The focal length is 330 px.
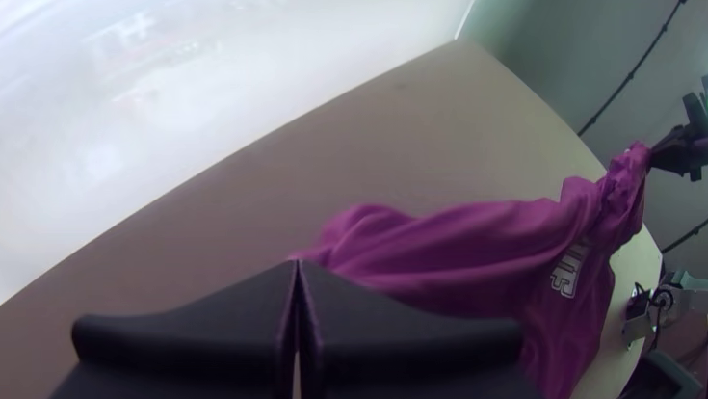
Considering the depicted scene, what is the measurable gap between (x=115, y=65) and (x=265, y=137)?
0.23 metres

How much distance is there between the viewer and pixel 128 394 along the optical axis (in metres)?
0.03

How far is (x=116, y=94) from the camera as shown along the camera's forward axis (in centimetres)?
33.5

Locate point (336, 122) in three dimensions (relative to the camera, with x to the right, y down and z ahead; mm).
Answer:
(-23, -110, 469)

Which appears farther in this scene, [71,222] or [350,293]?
[71,222]

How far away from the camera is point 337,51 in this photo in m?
0.63

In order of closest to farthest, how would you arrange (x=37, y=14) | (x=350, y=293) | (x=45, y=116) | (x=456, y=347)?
(x=456, y=347) < (x=350, y=293) < (x=37, y=14) < (x=45, y=116)

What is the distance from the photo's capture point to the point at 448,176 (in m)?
0.47

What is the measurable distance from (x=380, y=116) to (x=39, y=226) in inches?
22.87

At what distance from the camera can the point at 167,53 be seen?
13.94 inches

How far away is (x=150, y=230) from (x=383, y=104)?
381 millimetres

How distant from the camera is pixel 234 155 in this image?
40.6 cm

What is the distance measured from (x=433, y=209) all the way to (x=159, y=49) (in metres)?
0.42

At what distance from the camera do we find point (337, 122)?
470 mm

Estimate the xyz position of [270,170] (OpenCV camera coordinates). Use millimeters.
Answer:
(-105, -37, 409)

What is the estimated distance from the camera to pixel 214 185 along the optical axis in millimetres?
381

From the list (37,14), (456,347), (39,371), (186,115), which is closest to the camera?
(456,347)

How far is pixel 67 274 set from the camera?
0.910 feet

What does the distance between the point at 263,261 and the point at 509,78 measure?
2.058 ft

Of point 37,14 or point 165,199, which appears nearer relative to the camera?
point 37,14

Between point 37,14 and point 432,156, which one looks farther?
point 432,156

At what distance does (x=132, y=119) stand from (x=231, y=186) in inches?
7.43

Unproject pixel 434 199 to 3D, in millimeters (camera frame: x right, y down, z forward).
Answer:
(111, 1, 444)
